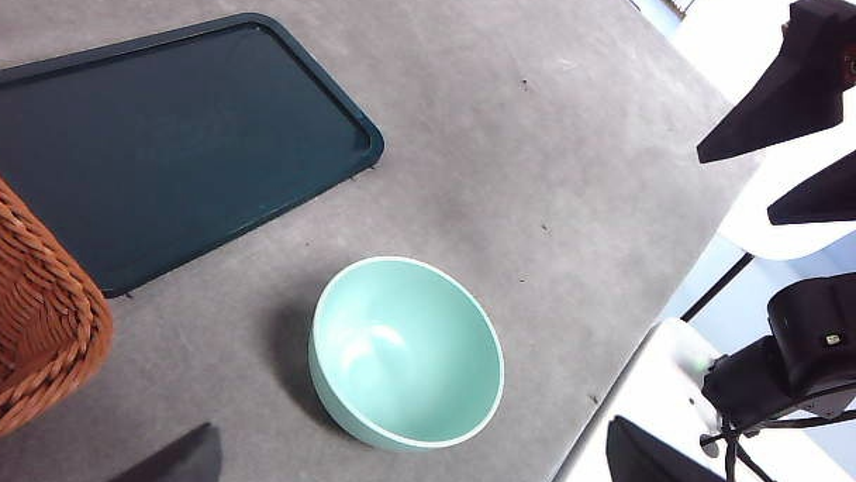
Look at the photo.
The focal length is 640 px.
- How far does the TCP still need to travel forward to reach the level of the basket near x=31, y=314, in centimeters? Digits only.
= 16.8
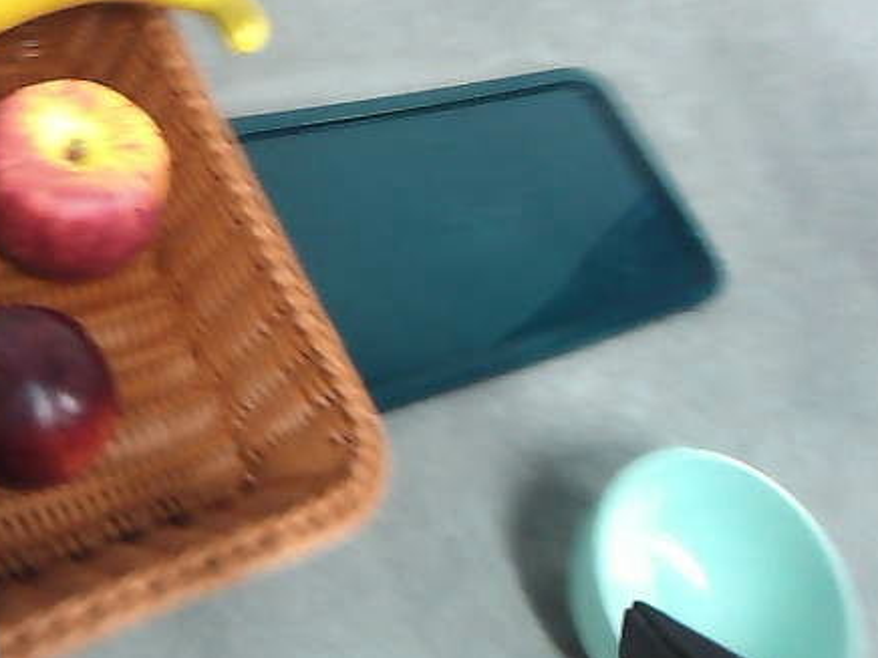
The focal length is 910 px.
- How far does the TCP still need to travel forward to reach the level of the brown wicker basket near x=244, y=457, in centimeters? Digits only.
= 23.5
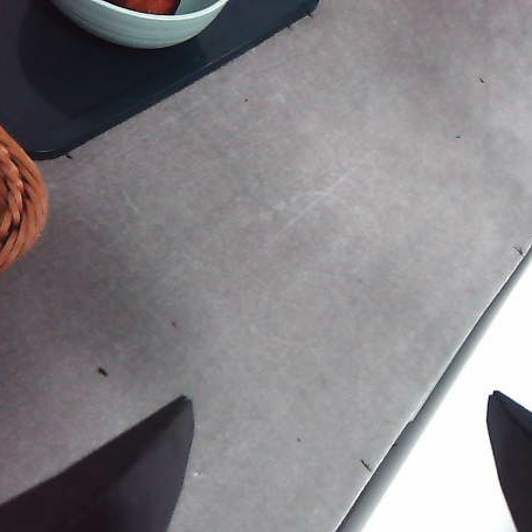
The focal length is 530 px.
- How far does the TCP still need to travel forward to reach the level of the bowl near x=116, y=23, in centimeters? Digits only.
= 21.8
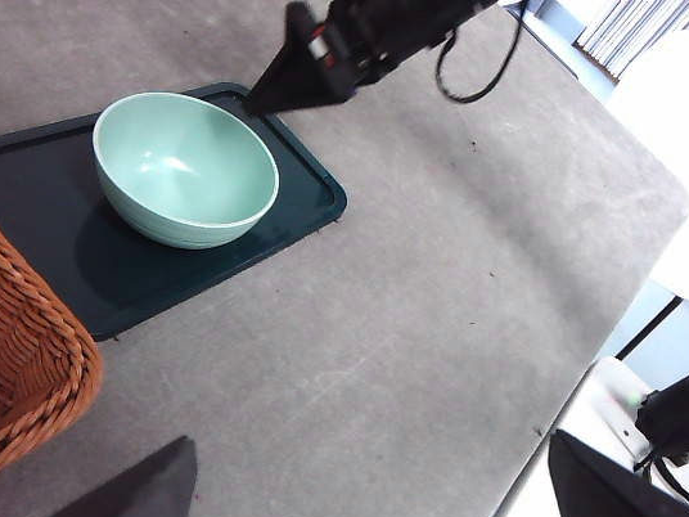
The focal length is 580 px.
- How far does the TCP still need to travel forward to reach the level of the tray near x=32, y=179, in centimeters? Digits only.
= 30.1
